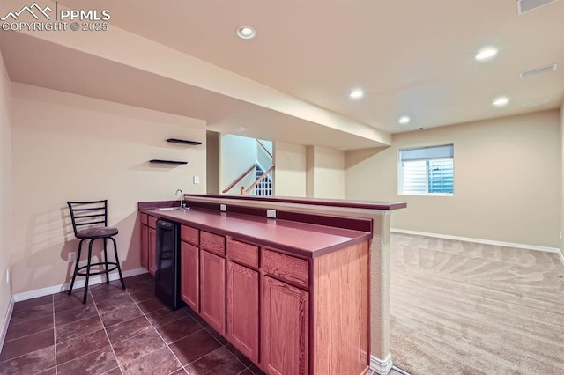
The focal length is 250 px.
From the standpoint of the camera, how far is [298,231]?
1752 mm

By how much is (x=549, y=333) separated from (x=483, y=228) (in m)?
3.76

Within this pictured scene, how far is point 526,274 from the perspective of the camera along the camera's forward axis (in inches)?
137

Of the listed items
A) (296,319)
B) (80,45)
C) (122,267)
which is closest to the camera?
(296,319)

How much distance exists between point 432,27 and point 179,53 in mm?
2436

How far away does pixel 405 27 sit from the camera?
7.25 feet

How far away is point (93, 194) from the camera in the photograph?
3.17 m

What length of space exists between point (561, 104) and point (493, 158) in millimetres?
1291

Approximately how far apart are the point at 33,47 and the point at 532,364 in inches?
176

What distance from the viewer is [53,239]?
291cm

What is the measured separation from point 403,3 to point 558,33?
1.63 meters

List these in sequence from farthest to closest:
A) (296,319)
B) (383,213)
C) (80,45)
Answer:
1. (80,45)
2. (383,213)
3. (296,319)

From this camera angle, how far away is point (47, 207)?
287 centimetres

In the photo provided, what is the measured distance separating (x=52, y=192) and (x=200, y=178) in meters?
1.86

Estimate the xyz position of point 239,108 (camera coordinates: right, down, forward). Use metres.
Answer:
(-0.60, -1.11, 3.51)

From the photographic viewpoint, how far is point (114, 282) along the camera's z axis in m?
3.22

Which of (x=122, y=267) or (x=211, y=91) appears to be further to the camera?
(x=122, y=267)

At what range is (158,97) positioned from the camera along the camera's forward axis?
3074 millimetres

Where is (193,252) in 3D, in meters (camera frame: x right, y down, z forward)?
(-0.80, 0.58, 2.24)

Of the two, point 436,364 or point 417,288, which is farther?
point 417,288

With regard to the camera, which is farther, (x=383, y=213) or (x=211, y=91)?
(x=211, y=91)

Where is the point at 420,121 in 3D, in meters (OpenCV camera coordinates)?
(2.98, -1.41, 5.35)

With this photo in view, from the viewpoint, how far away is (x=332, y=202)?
1905mm
